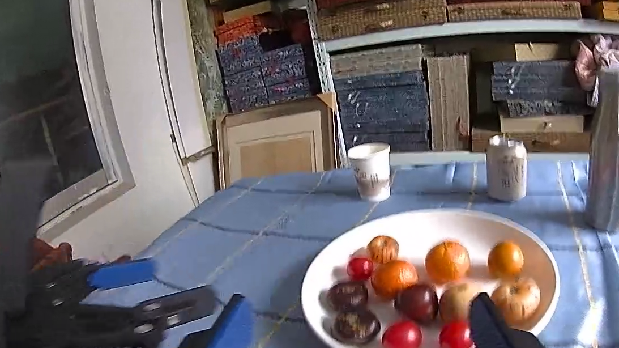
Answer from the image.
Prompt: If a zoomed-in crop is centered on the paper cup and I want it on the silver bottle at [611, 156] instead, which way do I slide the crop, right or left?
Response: right

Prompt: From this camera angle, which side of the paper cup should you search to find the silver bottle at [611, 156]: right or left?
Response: right

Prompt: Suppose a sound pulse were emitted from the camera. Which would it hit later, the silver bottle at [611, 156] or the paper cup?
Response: the paper cup

